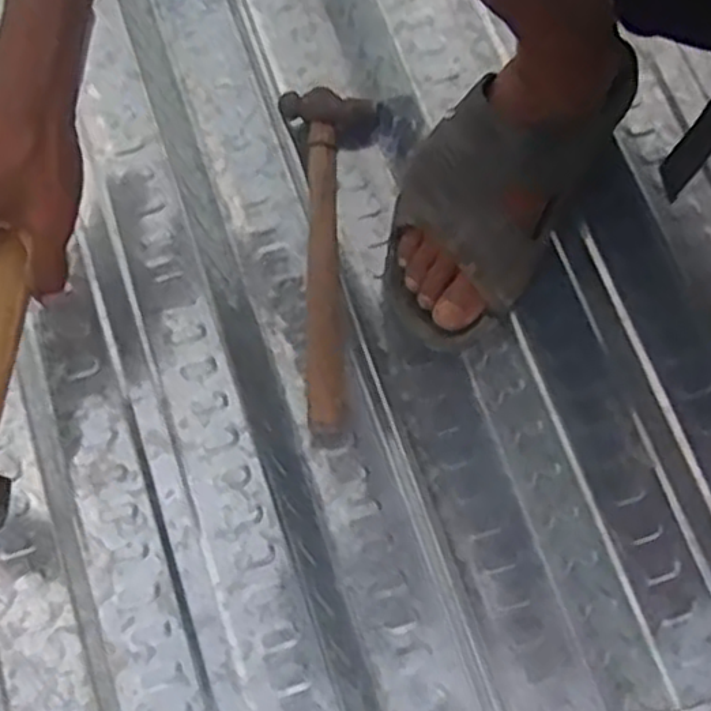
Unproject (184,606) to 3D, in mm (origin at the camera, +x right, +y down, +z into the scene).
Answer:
(-106, 156, 520)

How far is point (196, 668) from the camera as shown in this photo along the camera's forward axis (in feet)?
1.663

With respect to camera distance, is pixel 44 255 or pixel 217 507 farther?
pixel 217 507

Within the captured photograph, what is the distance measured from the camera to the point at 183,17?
2.429ft

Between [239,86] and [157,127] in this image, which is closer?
[157,127]

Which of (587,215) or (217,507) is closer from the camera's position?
(217,507)

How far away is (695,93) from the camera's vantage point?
729mm

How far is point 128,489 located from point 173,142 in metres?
0.272

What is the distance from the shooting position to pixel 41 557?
1.879 ft

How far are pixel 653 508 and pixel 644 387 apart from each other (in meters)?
0.083

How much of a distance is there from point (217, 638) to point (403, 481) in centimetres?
17.2

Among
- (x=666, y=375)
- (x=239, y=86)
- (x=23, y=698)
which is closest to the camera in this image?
(x=23, y=698)

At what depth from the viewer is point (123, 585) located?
0.521 m

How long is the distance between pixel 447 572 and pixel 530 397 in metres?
0.134

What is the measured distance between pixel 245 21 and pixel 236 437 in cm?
38.1

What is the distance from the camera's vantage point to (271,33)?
0.736 metres

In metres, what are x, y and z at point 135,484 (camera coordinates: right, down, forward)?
(-0.142, 0.083, 0.543)

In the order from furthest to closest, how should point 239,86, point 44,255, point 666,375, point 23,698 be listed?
point 239,86 → point 666,375 → point 23,698 → point 44,255

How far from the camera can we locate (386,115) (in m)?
0.694

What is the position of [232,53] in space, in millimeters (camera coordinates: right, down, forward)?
(-102, -247, 722)

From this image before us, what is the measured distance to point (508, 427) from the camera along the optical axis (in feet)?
2.007

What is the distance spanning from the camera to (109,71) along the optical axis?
64.6 cm

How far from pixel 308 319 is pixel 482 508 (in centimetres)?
18.5
